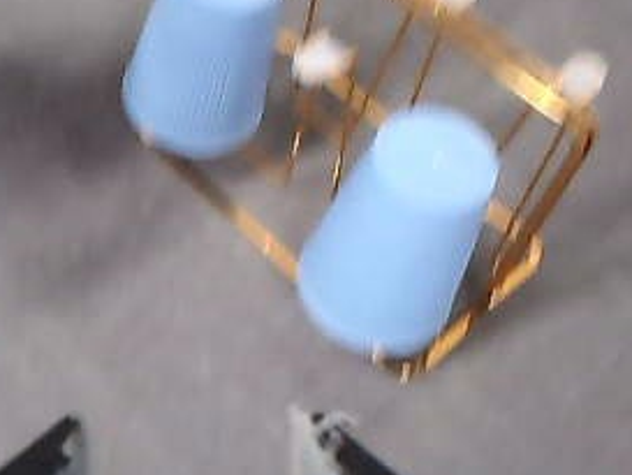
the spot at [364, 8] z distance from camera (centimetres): 71.3
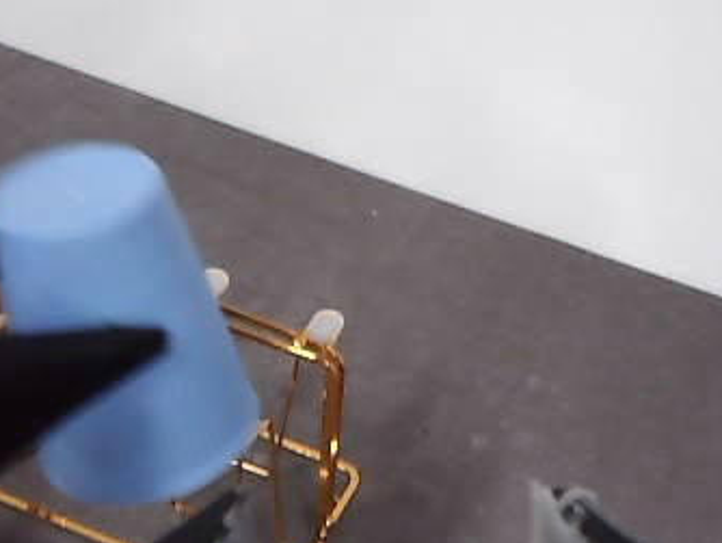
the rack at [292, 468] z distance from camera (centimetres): 66.9
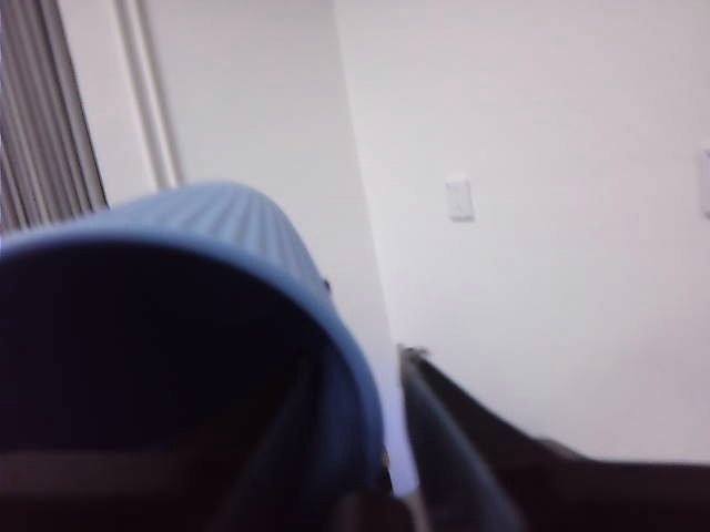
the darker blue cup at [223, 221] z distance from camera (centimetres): 11.3
